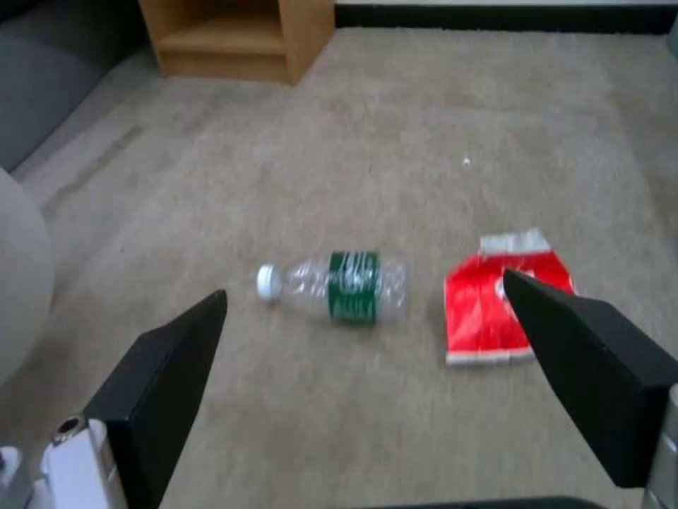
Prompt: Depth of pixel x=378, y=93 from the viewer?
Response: Maybe 764 millimeters.

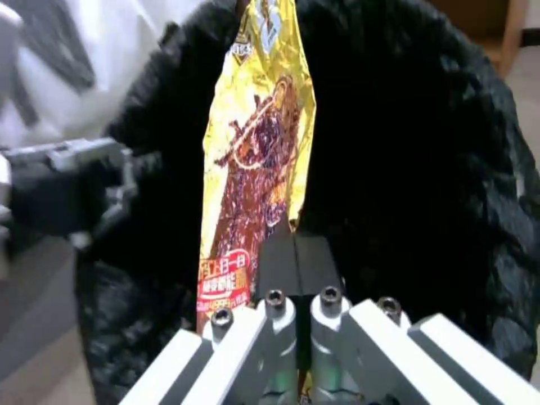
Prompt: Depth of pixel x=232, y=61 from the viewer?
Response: Maybe 158 millimeters.

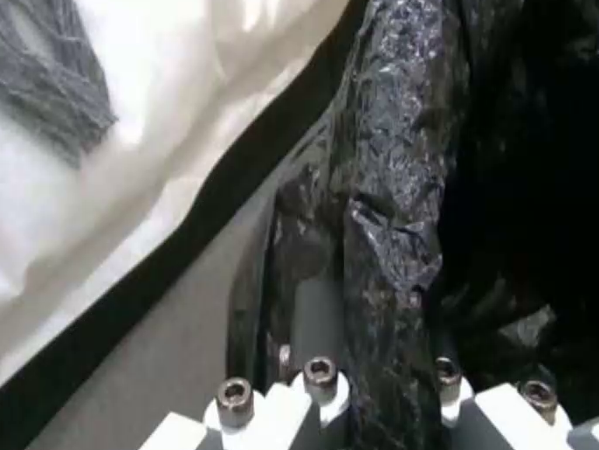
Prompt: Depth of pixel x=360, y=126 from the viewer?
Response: Maybe 114 millimeters.

